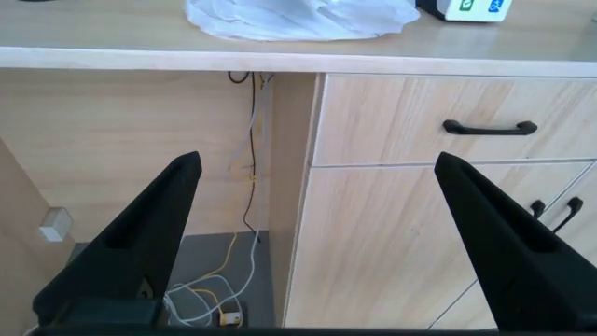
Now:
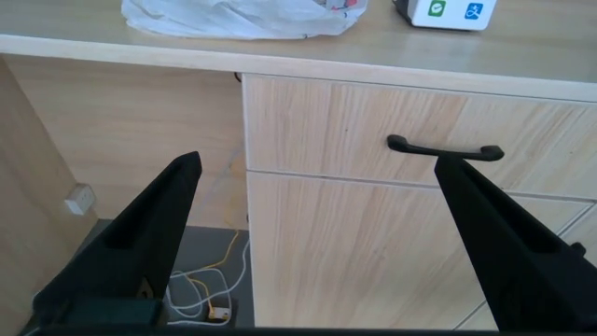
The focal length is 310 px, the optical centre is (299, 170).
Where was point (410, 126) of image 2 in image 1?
[464, 111]
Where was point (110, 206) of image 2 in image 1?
[89, 229]
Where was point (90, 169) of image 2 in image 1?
[67, 190]
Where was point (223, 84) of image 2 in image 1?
[217, 86]
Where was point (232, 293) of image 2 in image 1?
[240, 296]
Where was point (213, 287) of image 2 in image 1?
[219, 293]
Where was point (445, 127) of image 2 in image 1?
[492, 109]
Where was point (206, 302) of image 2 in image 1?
[216, 310]
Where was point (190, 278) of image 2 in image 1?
[193, 289]
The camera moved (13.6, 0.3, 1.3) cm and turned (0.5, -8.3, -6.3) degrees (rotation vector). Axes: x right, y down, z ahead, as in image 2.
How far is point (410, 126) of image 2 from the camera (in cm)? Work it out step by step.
Same point in image 1: (464, 111)
Lens distortion: small
Corrected for the turn = (464, 111) rotated by (-0.5, 8.3, 6.3) degrees = (533, 131)
Disparity in x = 533 - 410 = 123 px
Pixels from centre = 533 - 299 = 234 px
Depth = (focal length * move right - pixels from centre * move ahead) / disparity = (310 * 13.6 - 234 * 1.3) / 123 = (4216 - 304.2) / 123 = 3911.8 / 123 = 31.8 cm
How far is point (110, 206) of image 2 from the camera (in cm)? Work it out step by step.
Same point in image 1: (89, 229)
Lens distortion: small
Corrected for the turn = (89, 229) rotated by (-0.5, 8.3, 6.3) degrees = (144, 208)
Disparity in x = 144 - 110 = 34 px
Pixels from centre = 144 - 299 = -155 px
Depth = (focal length * move right - pixels from centre * move ahead) / disparity = (310 * 13.6 - (-155) * 1.3) / 34 = (4216 - (-201.5)) / 34 = 4417.5 / 34 = 129.9 cm
